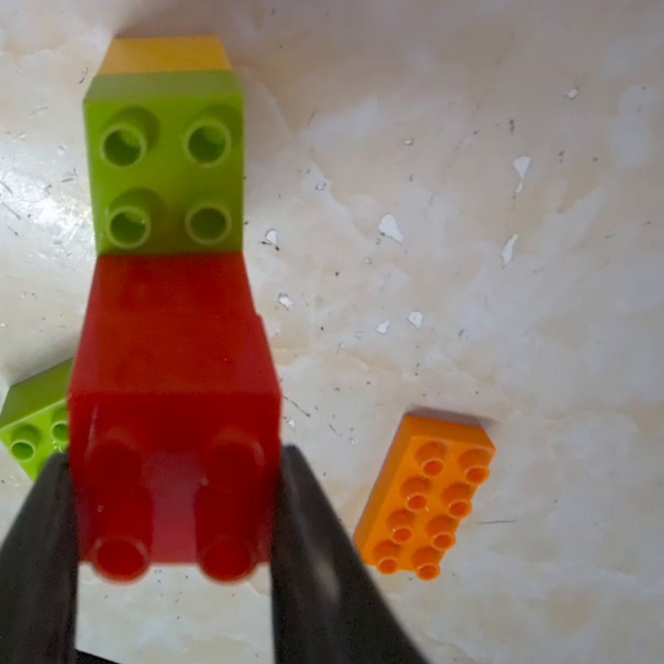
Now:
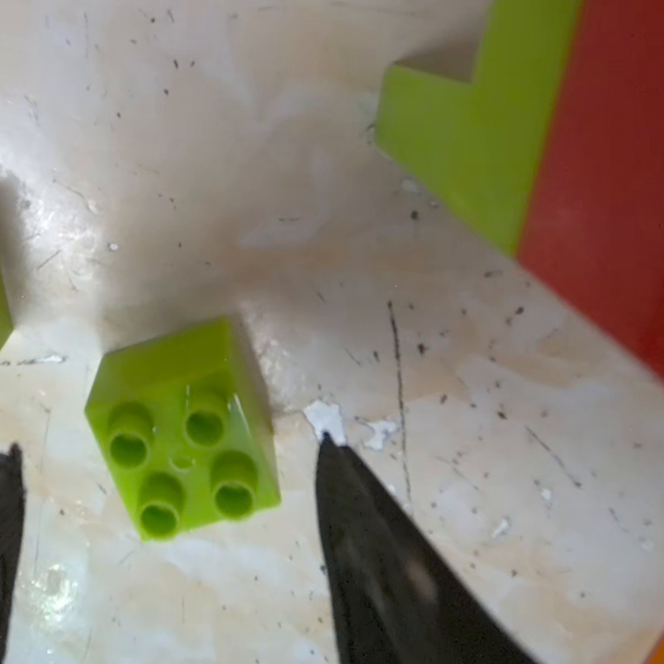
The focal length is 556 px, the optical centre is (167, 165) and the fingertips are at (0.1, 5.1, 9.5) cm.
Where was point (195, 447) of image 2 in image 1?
[58, 443]
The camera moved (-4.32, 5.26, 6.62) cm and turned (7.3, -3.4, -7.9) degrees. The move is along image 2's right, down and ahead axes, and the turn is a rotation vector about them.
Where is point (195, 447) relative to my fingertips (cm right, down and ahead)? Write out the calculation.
Same point in image 1: (58, 443)
Lens distortion: small
Without the rotation = (58, 443) rotated by (-7.3, 3.4, 7.9) degrees = (41, 517)
Disparity in x = 41 − 195 = -154 px
Pixels from centre = 41 − 167 = -126 px
Depth = (focal length × move right − pixels from centre × move ahead) ÷ disparity = (556 × (-4.32) − (-126) × 6.62) ÷ (-154) = (-2401.92 − (-834.12)) ÷ (-154) = -1567.8 ÷ (-154) = 10.2 cm
Right of the camera ≈ 0.5 cm
Down from the camera ≈ 4.8 cm
From the fingertips = (right, down, depth) − fingertips = (0.5, 4.8, 10.2) − (0.1, 5.1, 9.5) = (0.4, -0.3, 0.7) cm
Would the fingertips close on that exact spot? maybe
